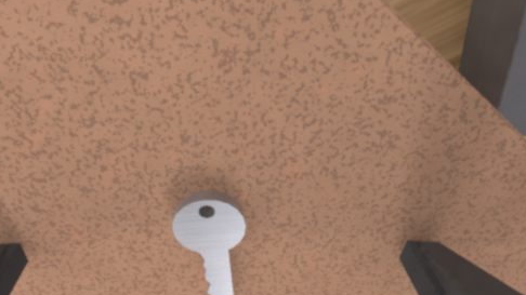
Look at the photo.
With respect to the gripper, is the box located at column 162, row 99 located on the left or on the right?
Left

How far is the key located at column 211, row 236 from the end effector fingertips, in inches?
0.3 in

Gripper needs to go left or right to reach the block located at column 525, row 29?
Right

